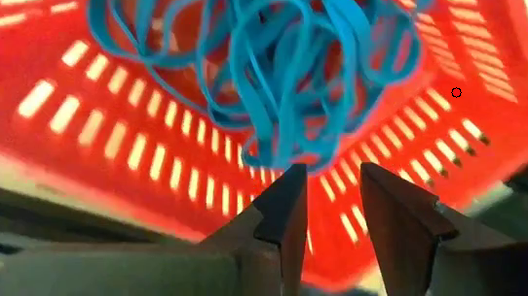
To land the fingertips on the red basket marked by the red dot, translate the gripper two inches right, one inch up and two inches forward.
